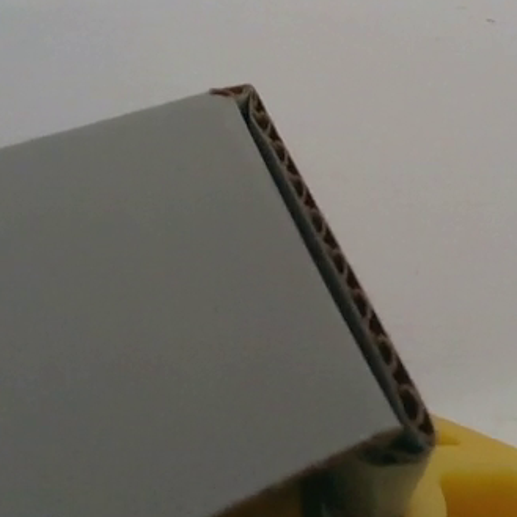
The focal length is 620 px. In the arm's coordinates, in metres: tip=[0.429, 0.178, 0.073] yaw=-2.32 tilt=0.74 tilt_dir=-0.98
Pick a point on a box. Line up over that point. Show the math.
Box: pixel (126, 307)
Going straight down, the gripper lands at: (305, 419)
Gap right in the picture ≈ -0.028 m
Gap up in the picture ≈ 0.017 m
Picture right, in the arm's axes = (cos(yaw), sin(yaw)) = (cos(-2.32), sin(-2.32)) = (-0.681, -0.732)
Picture up, in the arm's axes = (-sin(yaw), cos(yaw)) = (0.732, -0.681)
Move = gap right * picture right + gap up * picture up = -0.028 * (-0.681, -0.732) + 0.017 * (0.732, -0.681) = (0.032, 0.009) m
New position = tip + move = (0.429, 0.178) + (0.032, 0.009) = (0.461, 0.187) m
Length of the move = sqrt(0.032^2 + 0.009^2) = 0.033 m
Lined up already (within 0.02 m)? 0.033 >= 0.02, so no
